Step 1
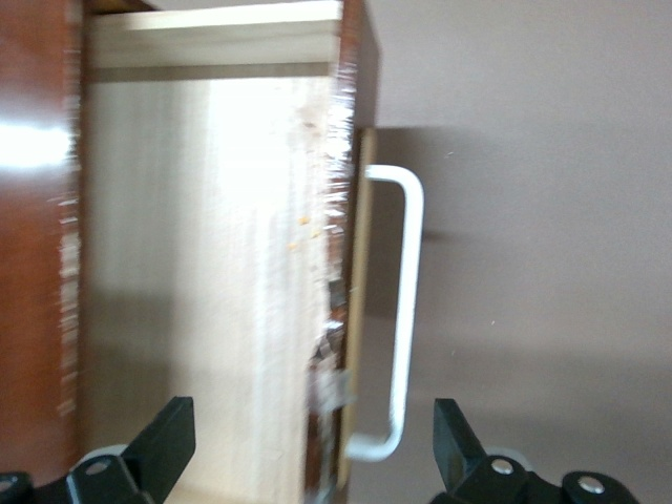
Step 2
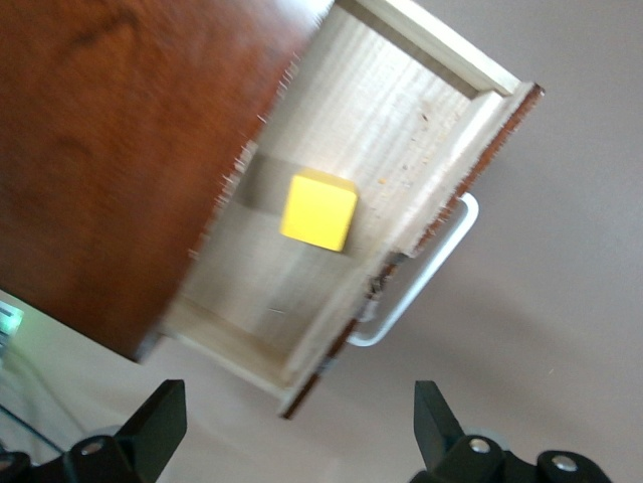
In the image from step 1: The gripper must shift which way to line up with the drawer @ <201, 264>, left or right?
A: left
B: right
A: left
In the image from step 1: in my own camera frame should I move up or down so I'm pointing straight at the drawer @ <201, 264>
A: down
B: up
B: up
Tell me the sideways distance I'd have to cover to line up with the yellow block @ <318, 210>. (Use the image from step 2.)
right 0.6 cm
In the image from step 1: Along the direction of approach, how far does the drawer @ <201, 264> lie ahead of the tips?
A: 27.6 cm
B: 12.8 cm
B: 12.8 cm
